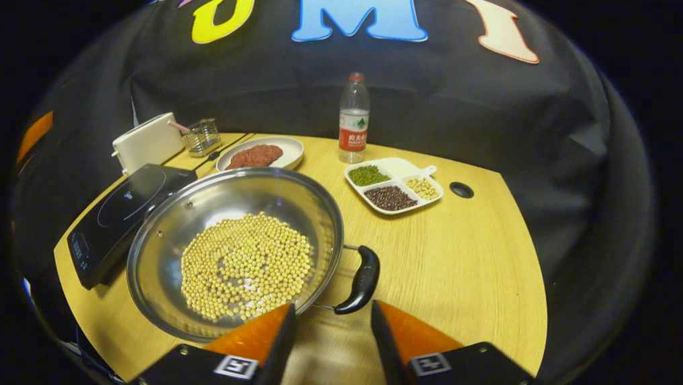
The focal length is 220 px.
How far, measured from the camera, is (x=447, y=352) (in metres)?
0.060

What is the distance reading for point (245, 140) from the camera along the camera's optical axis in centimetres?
60.2

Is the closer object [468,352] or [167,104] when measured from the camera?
[468,352]

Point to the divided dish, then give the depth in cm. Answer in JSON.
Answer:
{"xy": [392, 185], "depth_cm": 38.0}

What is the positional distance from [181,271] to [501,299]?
42.6 centimetres

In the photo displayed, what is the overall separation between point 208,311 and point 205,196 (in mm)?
186

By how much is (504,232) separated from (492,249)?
62 millimetres

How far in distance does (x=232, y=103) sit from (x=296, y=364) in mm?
751

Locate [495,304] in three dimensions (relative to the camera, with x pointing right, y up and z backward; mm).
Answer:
(203, -152, -187)

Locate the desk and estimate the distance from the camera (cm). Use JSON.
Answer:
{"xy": [456, 273], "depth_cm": 23.5}

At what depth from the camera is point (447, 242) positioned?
0.915ft

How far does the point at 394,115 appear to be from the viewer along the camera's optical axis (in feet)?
1.612

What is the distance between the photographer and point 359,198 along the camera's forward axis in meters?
0.365

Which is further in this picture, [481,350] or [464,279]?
[464,279]

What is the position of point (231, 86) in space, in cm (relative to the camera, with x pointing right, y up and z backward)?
(-33.6, 39.6, -54.5)

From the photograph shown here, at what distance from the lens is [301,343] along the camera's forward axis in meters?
0.162

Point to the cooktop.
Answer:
(112, 212)

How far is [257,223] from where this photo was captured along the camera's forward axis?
0.283 metres

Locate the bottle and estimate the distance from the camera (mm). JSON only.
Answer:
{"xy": [354, 114], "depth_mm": 403}

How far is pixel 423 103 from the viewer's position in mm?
448

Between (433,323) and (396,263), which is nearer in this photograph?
(433,323)

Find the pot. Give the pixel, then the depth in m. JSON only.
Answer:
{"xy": [234, 246], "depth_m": 0.247}
